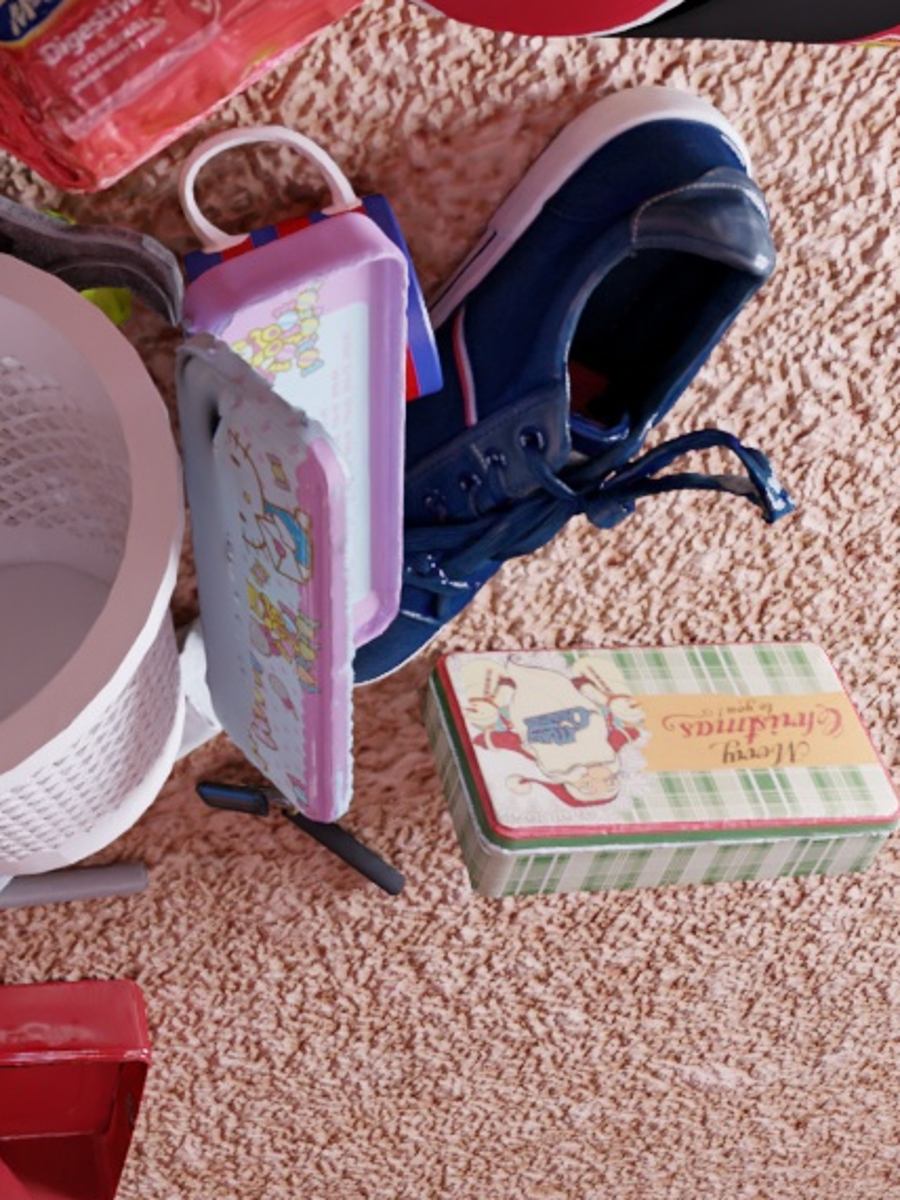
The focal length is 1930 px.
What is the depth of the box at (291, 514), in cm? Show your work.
Opposite edges: (322, 219), (322, 820)
Physical span ~ 20.4 cm
Apparent span = 820 - 219 = 601 px
Depth = focal length * physical span / apparent span = 1930 * 20.4 / 601 = 65.5 cm
